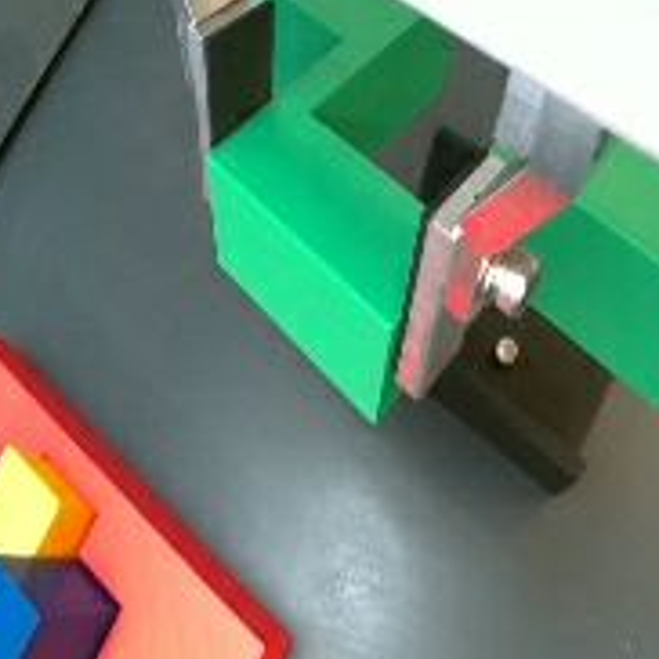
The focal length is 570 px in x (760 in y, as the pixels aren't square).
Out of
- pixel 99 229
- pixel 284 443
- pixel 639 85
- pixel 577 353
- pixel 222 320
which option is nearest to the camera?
pixel 639 85

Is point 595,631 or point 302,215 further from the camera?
point 595,631

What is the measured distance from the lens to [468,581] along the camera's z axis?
27.9cm

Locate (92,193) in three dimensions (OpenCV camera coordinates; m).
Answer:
(-0.159, -0.068, 0.373)

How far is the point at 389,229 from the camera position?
0.490 ft

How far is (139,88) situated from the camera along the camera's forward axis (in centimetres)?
38.6

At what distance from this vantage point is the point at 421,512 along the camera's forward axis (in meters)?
0.290

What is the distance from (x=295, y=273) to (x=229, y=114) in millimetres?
41

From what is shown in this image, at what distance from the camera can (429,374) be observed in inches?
5.45

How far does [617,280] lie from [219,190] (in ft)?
0.364

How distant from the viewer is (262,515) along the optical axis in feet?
0.993

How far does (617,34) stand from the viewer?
0.212 feet

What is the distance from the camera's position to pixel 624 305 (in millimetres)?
160

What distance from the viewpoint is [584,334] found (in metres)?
0.173

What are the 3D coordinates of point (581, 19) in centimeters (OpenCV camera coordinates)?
(2.8, -2.6, 6.7)

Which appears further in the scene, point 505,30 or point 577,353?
point 577,353

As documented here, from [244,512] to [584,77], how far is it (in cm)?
26.7

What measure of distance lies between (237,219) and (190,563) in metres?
0.144

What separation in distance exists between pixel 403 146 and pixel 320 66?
0.168 metres

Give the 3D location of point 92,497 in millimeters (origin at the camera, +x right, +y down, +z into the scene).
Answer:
(-115, 61, 265)

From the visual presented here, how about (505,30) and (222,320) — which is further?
(222,320)

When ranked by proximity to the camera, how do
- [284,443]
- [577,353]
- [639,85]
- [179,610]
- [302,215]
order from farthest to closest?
1. [284,443]
2. [577,353]
3. [179,610]
4. [302,215]
5. [639,85]
